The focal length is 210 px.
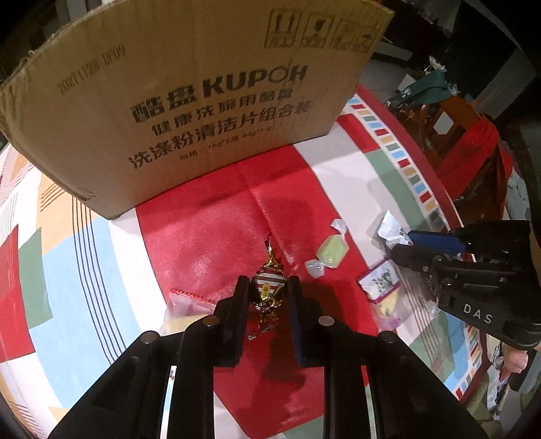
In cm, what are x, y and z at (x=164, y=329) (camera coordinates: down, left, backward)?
(7.3, 7.7, -12.7)

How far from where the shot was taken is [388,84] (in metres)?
1.62

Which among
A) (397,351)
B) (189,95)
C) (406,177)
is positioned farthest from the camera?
(406,177)

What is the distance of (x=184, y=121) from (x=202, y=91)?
0.02 metres

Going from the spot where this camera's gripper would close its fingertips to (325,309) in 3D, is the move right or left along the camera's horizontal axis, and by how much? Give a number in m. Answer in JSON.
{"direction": "right", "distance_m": 0.044}

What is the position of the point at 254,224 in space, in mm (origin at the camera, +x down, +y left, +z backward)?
(-4, 11, -161)

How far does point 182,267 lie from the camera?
14.4 centimetres

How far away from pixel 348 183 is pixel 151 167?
0.553ft

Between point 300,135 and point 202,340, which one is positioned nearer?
point 202,340

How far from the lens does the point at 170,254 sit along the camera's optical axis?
0.15m

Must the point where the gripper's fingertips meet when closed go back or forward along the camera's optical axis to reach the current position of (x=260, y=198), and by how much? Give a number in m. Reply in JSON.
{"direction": "forward", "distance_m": 0.038}

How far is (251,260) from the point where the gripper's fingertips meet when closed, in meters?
0.03

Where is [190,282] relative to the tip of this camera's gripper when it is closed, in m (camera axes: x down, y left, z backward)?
(0.004, 0.057, -0.011)

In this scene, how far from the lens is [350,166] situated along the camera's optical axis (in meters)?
0.19

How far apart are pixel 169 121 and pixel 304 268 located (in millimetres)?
136

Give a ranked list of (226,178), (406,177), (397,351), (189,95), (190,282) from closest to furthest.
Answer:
(397,351)
(189,95)
(190,282)
(226,178)
(406,177)

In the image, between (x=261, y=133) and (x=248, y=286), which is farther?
(x=261, y=133)

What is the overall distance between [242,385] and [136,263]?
4.89 inches

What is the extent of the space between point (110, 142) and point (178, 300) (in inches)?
4.45

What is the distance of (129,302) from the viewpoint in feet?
0.42

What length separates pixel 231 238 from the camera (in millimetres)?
156

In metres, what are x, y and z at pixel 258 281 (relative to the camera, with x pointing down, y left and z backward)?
(0.029, 0.005, -0.112)

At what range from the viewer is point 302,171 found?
18.1cm

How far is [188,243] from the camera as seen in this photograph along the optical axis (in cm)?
15.0

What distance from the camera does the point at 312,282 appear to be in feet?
0.50

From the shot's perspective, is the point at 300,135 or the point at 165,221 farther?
the point at 300,135

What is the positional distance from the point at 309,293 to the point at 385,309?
2.70 inches
